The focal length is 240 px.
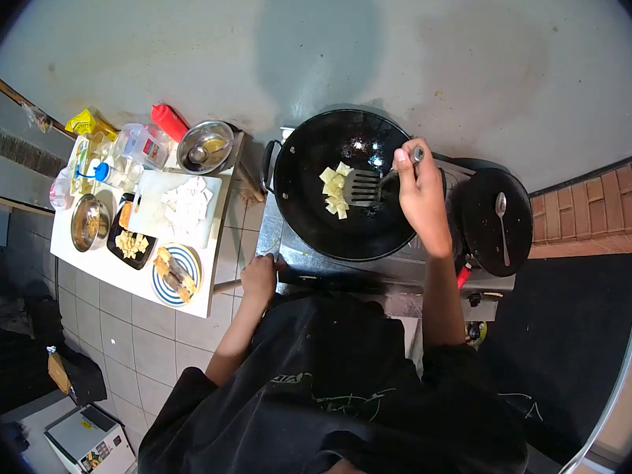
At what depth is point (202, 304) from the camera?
0.650m

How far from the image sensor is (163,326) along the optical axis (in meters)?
1.263

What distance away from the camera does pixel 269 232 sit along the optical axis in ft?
2.175

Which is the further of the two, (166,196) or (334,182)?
(166,196)

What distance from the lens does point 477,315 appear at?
26.47 inches

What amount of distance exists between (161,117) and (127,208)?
1.099 ft

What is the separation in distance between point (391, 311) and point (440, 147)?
48.9 cm

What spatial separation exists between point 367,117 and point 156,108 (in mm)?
578

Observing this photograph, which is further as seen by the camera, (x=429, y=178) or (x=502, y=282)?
(x=502, y=282)

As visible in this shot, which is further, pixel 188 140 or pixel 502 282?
pixel 188 140

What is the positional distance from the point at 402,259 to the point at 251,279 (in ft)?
1.103

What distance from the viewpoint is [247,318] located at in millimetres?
412

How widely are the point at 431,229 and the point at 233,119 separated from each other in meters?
0.622

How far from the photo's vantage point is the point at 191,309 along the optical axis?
638mm

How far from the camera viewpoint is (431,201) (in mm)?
273

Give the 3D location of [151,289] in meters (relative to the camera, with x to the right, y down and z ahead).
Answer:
(-0.526, 0.168, 0.637)

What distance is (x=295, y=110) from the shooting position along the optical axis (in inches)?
22.25

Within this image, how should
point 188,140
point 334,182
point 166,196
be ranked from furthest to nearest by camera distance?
point 188,140 → point 166,196 → point 334,182

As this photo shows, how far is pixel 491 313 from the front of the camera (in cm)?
67.0

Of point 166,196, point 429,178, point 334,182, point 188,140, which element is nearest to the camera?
point 429,178

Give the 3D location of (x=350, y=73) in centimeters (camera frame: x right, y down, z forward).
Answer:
(6.6, -32.3, 39.9)

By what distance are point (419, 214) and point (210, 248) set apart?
0.593 metres

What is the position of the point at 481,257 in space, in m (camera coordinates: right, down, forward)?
(0.422, 0.053, 0.518)
